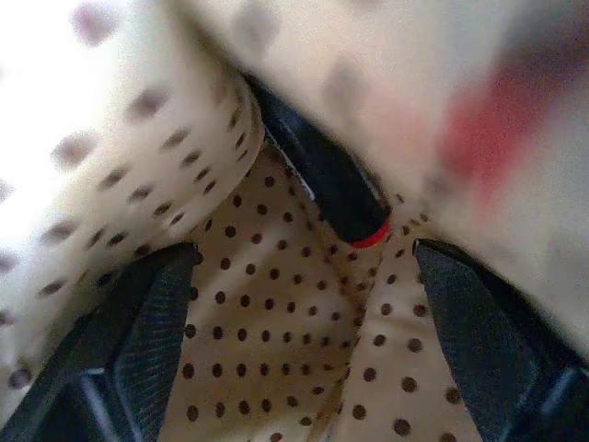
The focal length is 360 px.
### Estimate depth: point (79, 288).
Options: 7.4 cm | 14.2 cm
7.4 cm

### Which would the camera see as farther away: point (392, 411) or point (513, 314)?
Options: point (392, 411) | point (513, 314)
point (392, 411)

### Along the viewing direction, how far away is point (378, 361)?
Options: 1.3 cm | 5.4 cm | 2.7 cm | 10.8 cm
10.8 cm

